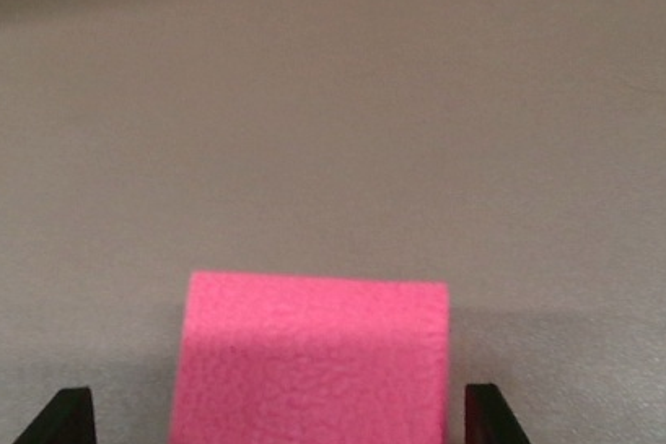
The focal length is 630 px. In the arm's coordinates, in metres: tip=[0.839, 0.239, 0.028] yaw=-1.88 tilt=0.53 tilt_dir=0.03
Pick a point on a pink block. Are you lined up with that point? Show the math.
Pink block: pixel (310, 418)
Where the gripper would land: (281, 394)
Gap right in the picture ≈ 0.014 m
Gap up in the picture ≈ -0.006 m
Picture right, in the arm's axes = (cos(yaw), sin(yaw)) = (cos(-1.88), sin(-1.88)) = (-0.304, -0.953)
Picture up, in the arm's axes = (-sin(yaw), cos(yaw)) = (0.953, -0.304)
Move = gap right × picture right + gap up × picture up = 0.014 × (-0.304, -0.953) + (-0.006) × (0.953, -0.304) = (-0.010, -0.012) m
Target = tip + move = (0.839, 0.239) + (-0.010, -0.012) = (0.829, 0.227) m
Distance to move = √((-0.010)² + (-0.012)²) = 0.016 m
Lined up (within 0.02 m)? 0.016 < 0.02, so yes
